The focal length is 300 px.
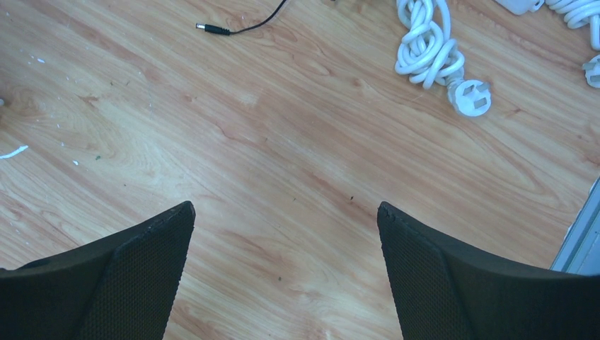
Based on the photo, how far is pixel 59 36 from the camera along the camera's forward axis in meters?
0.343

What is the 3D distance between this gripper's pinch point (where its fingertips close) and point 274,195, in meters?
0.170

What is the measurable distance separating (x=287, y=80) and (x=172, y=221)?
241mm

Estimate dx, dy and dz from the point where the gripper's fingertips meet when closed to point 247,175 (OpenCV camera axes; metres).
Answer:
(-0.046, -0.012, 0.172)

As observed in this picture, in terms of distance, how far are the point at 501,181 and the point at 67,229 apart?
0.459 m

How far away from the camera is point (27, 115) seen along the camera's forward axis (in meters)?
0.335

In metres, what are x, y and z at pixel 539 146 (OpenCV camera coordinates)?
(0.252, -0.023, 0.314)

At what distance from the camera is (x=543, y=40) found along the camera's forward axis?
0.323m

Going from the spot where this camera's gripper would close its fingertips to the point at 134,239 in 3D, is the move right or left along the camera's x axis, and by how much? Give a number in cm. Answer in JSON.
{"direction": "left", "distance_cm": 4.5}

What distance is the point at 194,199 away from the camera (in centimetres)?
32.0

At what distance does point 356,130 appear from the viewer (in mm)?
322

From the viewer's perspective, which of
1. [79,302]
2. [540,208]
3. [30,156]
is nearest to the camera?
[79,302]

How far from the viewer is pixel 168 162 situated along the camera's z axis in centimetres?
32.5

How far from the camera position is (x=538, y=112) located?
317mm

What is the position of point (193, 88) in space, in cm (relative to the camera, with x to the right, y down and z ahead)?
(-11.4, -8.7, 33.2)

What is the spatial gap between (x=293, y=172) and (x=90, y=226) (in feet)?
0.737

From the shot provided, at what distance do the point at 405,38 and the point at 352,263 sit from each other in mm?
228

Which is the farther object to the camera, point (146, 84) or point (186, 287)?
point (146, 84)

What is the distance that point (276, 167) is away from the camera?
0.321 meters

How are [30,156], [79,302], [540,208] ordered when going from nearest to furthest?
[79,302], [540,208], [30,156]

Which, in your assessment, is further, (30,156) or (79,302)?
(30,156)

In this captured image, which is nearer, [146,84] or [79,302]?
[79,302]

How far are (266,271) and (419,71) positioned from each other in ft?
0.830

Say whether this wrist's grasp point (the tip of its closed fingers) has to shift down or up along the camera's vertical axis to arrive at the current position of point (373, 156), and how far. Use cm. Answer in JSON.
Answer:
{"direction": "up", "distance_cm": 3.1}

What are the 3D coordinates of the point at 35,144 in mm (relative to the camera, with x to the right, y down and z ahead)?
(-289, -26, 332)

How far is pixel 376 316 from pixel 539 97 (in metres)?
0.284

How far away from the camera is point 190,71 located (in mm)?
334
